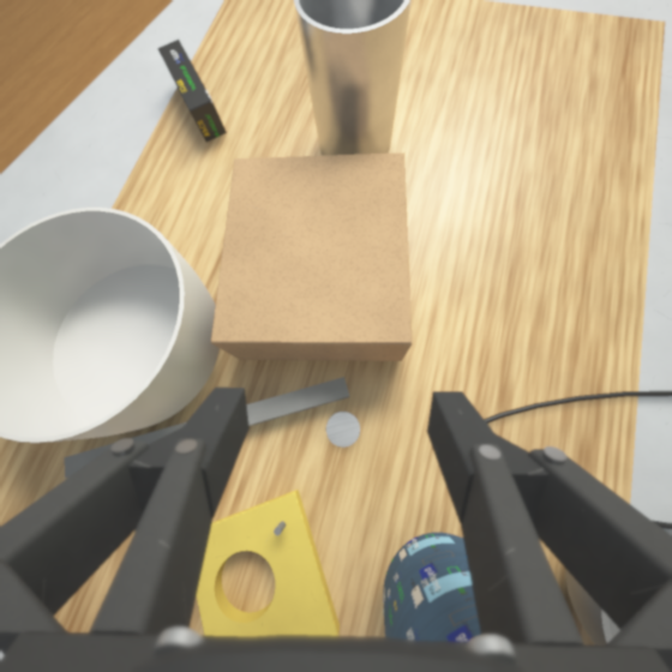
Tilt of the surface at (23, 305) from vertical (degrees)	4
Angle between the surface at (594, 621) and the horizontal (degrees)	87
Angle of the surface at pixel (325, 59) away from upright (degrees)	1
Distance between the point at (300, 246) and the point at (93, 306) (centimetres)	17.1
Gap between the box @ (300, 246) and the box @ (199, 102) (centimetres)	8.1
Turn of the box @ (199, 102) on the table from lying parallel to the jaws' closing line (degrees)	62
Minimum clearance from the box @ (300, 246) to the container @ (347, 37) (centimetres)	2.7
